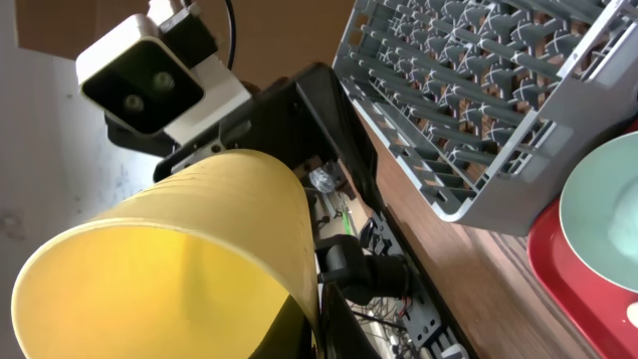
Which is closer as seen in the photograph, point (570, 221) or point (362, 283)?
point (570, 221)

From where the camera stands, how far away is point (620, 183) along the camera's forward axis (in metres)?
0.276

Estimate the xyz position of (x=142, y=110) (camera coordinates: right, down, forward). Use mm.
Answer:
(-86, -34, 157)

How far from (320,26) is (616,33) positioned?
0.654m

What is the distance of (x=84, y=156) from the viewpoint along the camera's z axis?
75.68 inches

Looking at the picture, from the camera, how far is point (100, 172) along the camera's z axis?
6.472 feet

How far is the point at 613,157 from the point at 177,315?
1.087 ft

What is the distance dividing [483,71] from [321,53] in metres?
0.486

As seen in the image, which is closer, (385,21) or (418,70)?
(418,70)

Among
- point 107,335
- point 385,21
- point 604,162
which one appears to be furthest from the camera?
point 385,21

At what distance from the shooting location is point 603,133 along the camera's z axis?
0.288m

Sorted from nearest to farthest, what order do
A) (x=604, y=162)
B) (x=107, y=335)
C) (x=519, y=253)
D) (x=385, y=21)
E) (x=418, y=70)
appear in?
(x=107, y=335), (x=604, y=162), (x=519, y=253), (x=418, y=70), (x=385, y=21)

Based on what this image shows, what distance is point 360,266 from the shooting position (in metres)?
0.431

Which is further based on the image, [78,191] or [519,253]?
[78,191]

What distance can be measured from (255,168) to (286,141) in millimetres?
70

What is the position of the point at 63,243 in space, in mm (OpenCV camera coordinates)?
(-62, 16, 78)

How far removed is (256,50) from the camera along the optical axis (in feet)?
2.609

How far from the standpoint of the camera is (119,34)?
0.473 ft

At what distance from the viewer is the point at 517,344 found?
35.3 centimetres

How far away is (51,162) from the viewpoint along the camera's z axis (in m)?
1.895

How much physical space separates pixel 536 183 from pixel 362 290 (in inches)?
9.31

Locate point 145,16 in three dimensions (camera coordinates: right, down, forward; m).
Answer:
(-0.082, -0.077, 0.151)
